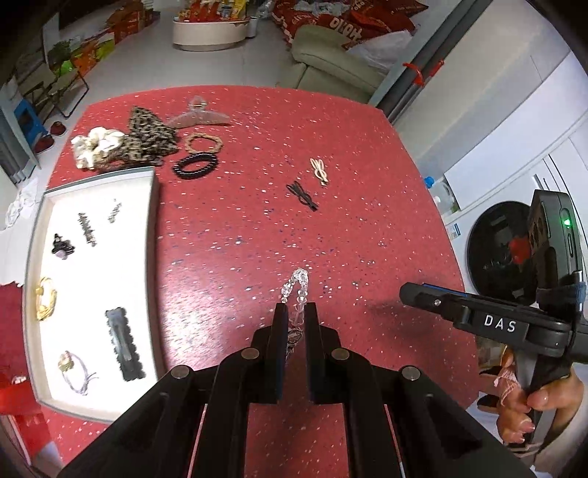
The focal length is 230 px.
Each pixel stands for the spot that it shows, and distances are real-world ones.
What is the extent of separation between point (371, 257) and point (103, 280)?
35.8cm

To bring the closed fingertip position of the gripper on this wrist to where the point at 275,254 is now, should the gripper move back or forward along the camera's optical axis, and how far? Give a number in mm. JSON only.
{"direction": "forward", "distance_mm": 144}

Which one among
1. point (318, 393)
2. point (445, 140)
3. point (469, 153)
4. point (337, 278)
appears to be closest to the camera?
point (318, 393)

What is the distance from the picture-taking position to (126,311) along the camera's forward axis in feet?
0.630

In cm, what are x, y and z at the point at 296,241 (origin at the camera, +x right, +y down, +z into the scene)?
(0.0, -1.2, 29.0)

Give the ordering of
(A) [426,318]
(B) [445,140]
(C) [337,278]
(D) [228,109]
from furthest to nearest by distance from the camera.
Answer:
1. (B) [445,140]
2. (D) [228,109]
3. (A) [426,318]
4. (C) [337,278]

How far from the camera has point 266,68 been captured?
143.9 centimetres

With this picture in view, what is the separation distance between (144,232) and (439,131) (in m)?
1.048

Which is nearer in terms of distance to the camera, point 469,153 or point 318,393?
point 318,393

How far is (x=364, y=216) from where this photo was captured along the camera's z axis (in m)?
0.342

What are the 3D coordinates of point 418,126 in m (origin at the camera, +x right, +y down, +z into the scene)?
(0.562, -0.575, 0.817)

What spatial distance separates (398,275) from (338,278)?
0.108 m

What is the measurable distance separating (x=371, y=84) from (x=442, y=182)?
25.71 inches

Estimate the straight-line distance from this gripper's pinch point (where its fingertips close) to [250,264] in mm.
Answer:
142

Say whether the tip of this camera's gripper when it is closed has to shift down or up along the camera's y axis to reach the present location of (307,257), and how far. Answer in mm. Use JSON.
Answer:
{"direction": "up", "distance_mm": 27}

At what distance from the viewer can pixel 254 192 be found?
29.7 cm

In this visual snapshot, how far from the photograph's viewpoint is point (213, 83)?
1.188 meters

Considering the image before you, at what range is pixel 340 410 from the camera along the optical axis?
224 mm

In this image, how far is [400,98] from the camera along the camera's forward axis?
31.54 inches

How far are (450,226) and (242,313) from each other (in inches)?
46.76

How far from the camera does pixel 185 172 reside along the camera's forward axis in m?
0.267

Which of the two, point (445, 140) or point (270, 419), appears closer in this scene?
point (270, 419)

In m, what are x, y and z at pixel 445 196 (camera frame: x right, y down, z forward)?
(0.808, -0.296, 1.017)

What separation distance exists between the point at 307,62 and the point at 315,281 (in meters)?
1.067

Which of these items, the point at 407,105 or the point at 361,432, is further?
the point at 407,105

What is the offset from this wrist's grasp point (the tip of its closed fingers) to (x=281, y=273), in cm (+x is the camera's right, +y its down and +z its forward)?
(-1.8, -0.8, 13.8)

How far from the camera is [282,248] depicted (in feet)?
0.920
